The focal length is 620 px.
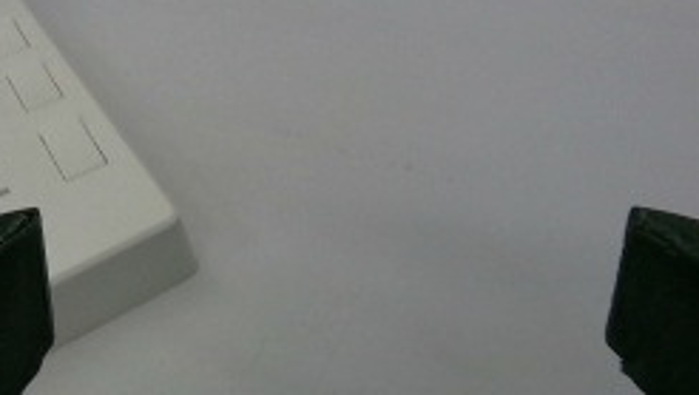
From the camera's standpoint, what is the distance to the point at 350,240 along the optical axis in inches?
7.48

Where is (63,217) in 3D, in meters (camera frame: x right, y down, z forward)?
(-0.081, 0.006, 0.166)

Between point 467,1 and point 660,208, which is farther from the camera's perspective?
point 467,1

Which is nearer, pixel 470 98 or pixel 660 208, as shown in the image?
pixel 660 208

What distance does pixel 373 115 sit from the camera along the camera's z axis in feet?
0.76

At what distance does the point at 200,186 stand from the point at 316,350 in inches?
2.99

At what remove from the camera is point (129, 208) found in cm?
16.8

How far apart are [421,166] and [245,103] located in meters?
0.08

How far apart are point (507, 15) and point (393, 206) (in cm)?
12.5

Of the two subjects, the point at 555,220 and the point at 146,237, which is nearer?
the point at 146,237

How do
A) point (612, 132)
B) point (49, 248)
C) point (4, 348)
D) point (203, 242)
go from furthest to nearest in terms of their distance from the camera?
point (612, 132)
point (203, 242)
point (49, 248)
point (4, 348)

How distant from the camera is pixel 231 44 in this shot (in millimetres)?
272

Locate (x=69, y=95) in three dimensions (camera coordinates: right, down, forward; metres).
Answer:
(-0.098, -0.036, 0.206)

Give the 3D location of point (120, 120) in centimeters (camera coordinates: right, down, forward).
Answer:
(-9.1, -3.0, 23.5)

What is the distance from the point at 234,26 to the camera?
0.28 meters

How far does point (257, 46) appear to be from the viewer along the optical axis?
0.27 metres

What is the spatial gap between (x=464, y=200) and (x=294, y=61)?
10.2cm

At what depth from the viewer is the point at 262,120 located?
0.761 feet

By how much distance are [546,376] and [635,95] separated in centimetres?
12.5

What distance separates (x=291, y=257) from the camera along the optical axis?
186mm

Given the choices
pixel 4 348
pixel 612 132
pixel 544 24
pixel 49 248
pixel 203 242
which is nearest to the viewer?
pixel 4 348

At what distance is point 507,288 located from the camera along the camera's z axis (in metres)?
0.18

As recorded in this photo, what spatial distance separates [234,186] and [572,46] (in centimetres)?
14.9
